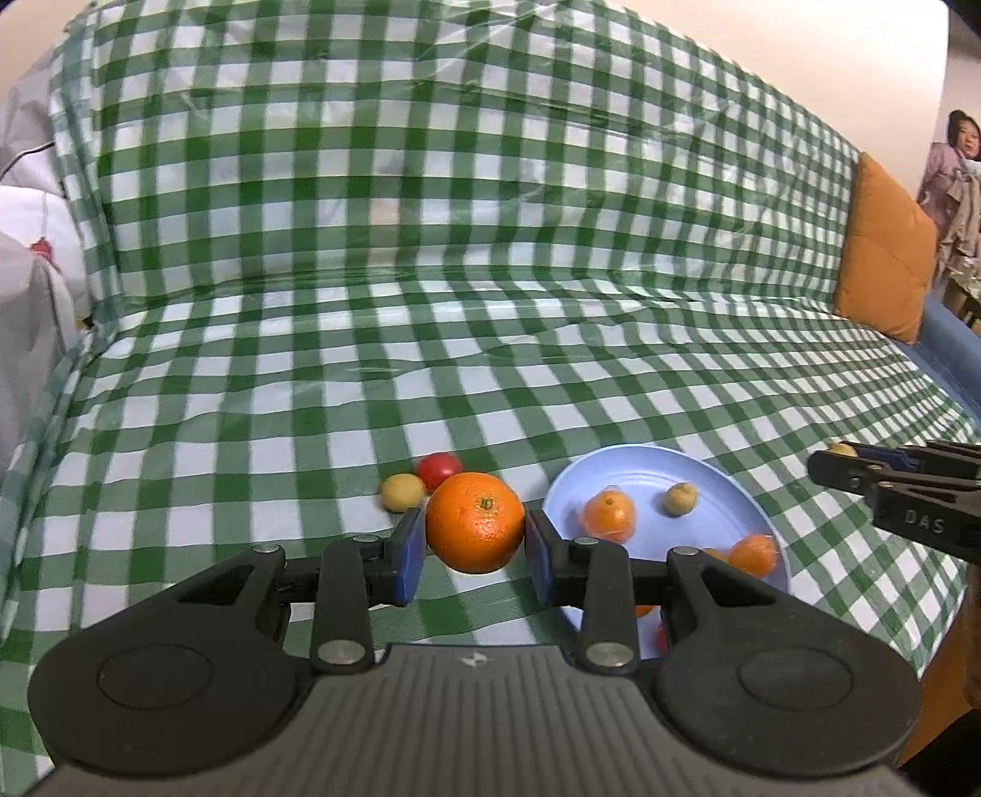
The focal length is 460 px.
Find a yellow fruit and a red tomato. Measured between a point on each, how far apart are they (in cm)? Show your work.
Yellow fruit: pixel (403, 491), depth ≈ 30.2 cm
Red tomato: pixel (427, 469), depth ≈ 31.9 cm
Difference in the image plane ≈ 2.0 cm
Depth difference = 31.9 - 30.2 = 1.7 cm
Total distance = sqrt(difference in the image plane^2 + depth difference^2) = sqrt(2.0^2 + 1.7^2) = 2.6 cm
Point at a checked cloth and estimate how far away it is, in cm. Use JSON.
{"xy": [522, 236], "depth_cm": 56.7}
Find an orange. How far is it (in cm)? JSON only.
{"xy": [475, 515], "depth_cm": 14.4}
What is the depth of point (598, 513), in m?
0.287
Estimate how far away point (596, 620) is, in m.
0.068
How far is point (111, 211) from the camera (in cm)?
34.3
